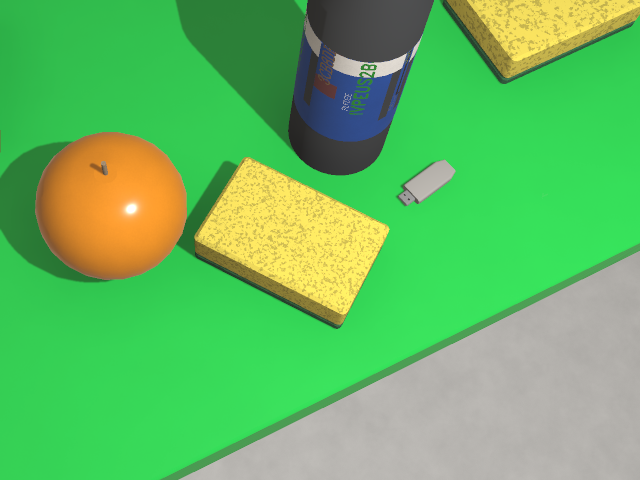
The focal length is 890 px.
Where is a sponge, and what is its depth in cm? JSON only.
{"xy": [290, 241], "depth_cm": 48.7}
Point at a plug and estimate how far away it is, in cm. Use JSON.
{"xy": [427, 182], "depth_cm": 53.7}
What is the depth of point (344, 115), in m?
0.478
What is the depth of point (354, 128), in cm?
48.9
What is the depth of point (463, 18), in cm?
58.5
